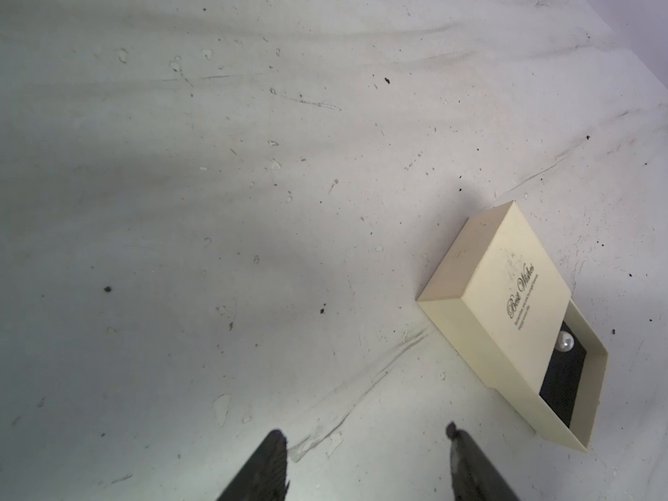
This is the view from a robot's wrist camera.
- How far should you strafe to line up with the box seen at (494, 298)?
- Right by 6.8 cm.
